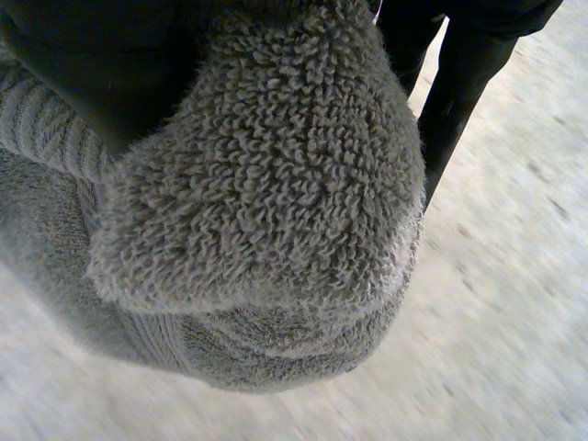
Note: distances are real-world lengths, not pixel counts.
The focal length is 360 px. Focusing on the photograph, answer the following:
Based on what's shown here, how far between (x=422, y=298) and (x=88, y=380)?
42.6 cm

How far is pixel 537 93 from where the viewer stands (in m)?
0.646

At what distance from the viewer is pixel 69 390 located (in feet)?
1.352

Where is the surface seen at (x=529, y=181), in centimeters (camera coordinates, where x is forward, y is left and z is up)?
(57.2, -38.1, 5.7)

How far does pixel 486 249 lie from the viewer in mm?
521

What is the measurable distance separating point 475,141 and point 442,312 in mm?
297

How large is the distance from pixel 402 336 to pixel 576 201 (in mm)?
366

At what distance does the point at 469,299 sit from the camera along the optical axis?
49.1 centimetres

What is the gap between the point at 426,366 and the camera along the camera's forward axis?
1.488 feet

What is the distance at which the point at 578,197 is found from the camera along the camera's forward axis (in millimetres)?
566

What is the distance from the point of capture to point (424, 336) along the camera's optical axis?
0.468 meters

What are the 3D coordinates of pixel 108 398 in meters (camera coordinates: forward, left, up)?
(0.412, 0.209, -0.208)

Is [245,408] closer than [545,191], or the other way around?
[245,408]

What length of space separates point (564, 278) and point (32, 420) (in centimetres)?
70.1

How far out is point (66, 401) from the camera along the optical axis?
1.336 ft

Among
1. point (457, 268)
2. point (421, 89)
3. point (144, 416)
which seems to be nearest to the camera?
point (144, 416)

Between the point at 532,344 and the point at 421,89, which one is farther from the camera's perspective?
the point at 421,89

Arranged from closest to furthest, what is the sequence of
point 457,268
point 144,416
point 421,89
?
point 144,416 → point 457,268 → point 421,89

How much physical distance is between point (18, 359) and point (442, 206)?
59.0cm

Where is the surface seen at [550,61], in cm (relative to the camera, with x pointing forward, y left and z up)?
(67.8, -49.2, 29.6)

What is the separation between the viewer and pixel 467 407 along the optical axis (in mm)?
438

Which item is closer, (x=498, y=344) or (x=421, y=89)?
(x=498, y=344)

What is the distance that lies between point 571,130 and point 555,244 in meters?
0.227
